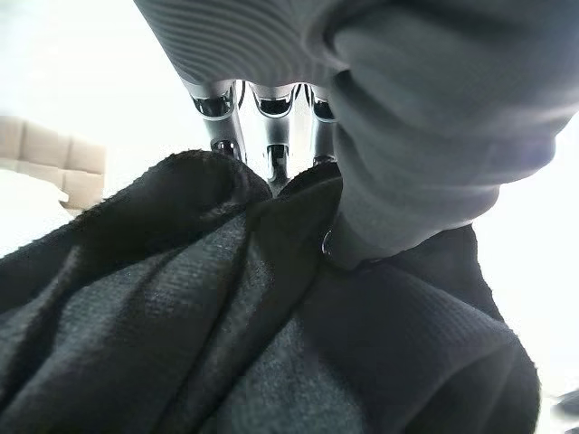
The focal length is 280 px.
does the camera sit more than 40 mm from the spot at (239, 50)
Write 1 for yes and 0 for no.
1
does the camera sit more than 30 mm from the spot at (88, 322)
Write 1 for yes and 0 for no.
1
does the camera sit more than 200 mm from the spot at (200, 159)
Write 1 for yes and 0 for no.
0
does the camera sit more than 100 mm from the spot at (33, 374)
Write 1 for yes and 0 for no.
0
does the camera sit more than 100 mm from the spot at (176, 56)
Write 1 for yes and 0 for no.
0
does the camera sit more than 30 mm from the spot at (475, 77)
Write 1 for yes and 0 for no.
1
